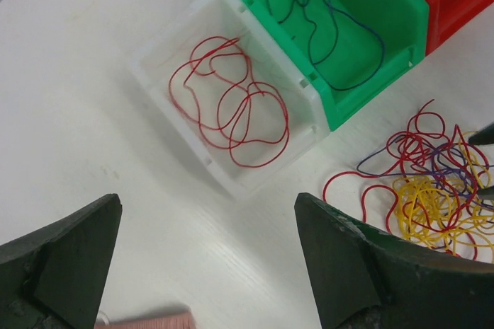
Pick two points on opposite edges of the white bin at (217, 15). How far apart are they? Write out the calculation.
Physical size ≈ 18.0 cm
Edge pixels: (175, 22), (289, 164)
Size in pixels = √((289 - 175)² + (164 - 22)²) = 182 px
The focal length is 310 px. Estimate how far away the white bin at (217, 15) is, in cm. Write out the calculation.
Distance from the camera = focal length · physical size / size in pixels = 310 · 18.0 / 182 = 30.7 cm
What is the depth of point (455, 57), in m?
0.339
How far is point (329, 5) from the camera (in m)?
0.343
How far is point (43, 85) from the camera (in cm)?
37.4
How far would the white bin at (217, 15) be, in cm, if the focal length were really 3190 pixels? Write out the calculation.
Distance from the camera = focal length · physical size / size in pixels = 3190 · 18.0 / 182 = 315.5 cm
